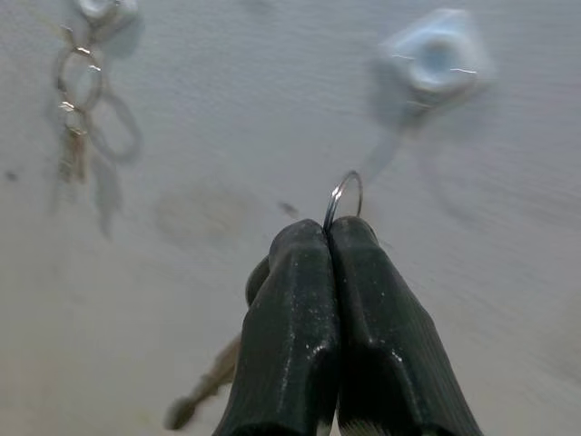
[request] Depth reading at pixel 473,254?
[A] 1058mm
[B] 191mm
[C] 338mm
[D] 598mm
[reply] B
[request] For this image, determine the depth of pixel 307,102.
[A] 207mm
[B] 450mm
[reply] A
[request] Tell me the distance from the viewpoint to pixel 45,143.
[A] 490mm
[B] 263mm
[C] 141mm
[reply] B
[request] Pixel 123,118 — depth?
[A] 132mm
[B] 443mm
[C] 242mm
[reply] C
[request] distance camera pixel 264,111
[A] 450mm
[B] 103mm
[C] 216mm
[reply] C
